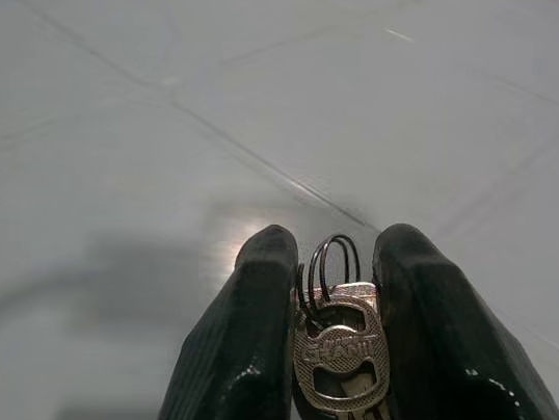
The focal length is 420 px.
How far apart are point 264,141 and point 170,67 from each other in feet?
0.174

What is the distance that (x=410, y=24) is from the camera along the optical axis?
195 millimetres

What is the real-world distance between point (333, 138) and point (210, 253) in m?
0.059

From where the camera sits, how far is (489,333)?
6.2 cm

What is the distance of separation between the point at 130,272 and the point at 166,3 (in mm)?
140

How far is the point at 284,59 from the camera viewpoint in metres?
0.168

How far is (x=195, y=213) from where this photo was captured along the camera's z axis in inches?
4.40

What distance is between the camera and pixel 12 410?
8.0cm

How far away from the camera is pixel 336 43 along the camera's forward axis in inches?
7.04

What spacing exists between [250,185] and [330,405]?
0.206 feet

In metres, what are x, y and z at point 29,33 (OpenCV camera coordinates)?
(-0.095, -0.067, 0.166)

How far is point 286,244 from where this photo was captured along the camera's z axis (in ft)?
0.311

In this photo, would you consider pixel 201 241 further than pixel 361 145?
No

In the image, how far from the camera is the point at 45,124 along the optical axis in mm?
132

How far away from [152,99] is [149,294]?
0.250 ft

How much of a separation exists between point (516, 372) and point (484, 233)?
61mm

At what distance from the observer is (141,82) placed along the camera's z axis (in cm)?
15.1

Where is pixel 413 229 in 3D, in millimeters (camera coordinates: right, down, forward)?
(34, 5, 106)

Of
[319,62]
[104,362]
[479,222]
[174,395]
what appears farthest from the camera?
[319,62]

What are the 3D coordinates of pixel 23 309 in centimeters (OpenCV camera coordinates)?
(-5.5, 2.1, 9.2)

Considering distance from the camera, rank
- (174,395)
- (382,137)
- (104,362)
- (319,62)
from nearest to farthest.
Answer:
1. (174,395)
2. (104,362)
3. (382,137)
4. (319,62)

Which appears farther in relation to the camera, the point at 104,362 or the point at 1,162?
the point at 1,162

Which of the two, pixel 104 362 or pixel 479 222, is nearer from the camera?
pixel 104 362
